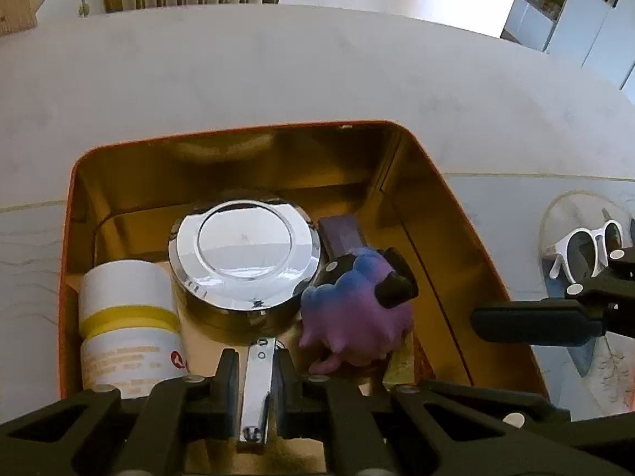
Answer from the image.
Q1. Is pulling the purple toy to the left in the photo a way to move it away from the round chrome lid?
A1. no

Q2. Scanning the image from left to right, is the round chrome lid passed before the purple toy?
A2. yes

